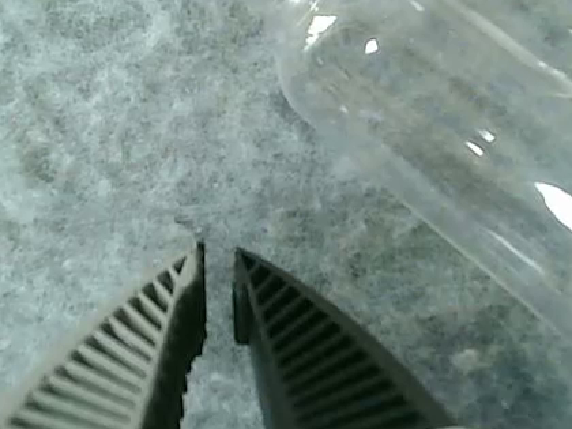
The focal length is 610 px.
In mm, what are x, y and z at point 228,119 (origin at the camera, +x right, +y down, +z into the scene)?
(-15, -24, 154)

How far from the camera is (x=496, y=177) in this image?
0.144 m

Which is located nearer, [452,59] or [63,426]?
[63,426]

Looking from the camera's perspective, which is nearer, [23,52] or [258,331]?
[258,331]

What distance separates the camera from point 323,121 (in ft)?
0.495

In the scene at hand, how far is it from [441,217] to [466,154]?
0.016m

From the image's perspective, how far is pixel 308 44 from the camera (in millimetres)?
155

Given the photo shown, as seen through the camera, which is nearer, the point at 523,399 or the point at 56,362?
the point at 56,362

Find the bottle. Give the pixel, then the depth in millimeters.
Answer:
[450,124], 148 millimeters

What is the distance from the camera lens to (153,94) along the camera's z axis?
0.515 ft

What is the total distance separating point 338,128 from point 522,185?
4.5cm

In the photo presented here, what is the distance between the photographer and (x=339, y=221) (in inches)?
5.75

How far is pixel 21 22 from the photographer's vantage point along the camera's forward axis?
0.165m

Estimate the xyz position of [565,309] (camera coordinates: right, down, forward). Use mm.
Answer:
(61, 21, 138)

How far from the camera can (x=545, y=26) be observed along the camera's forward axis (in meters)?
0.150

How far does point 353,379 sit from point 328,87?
0.267 feet

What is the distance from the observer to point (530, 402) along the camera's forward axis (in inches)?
5.31

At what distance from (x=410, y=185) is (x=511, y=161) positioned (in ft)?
0.078
